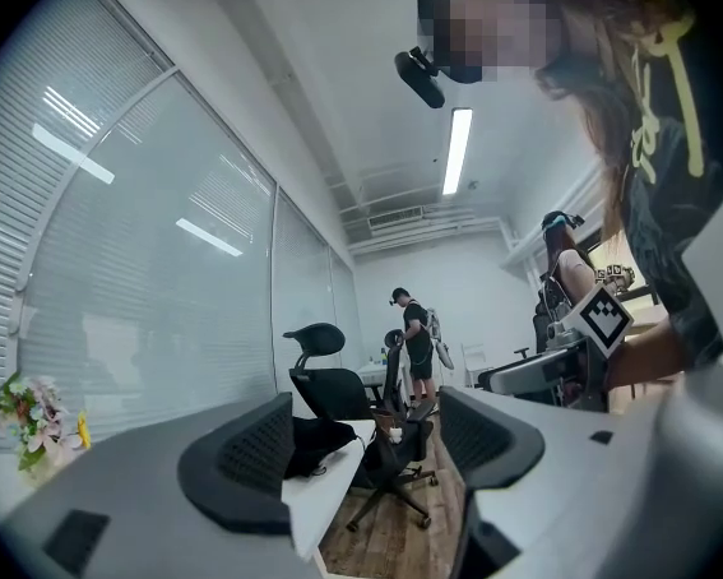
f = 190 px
Depth to the spot at pixel <469, 213>, please. A rough figure will do. ~3.1 m
Taking the spot at pixel <374, 443> as the reference, how far behind it is the spot at pixel <462, 322> in depth? A rough figure will do. ~2.3 m
How far away does the spot at pixel <337, 147> sit from the point where this was shot? A rough figure will do. ~2.1 m
The spot at pixel <425, 380> and the spot at pixel <500, 341>: which of them is farther from the lens? the spot at pixel <500, 341>
What's the camera's distance to the spot at pixel <264, 180>? A rough figure will do. ~1.3 m
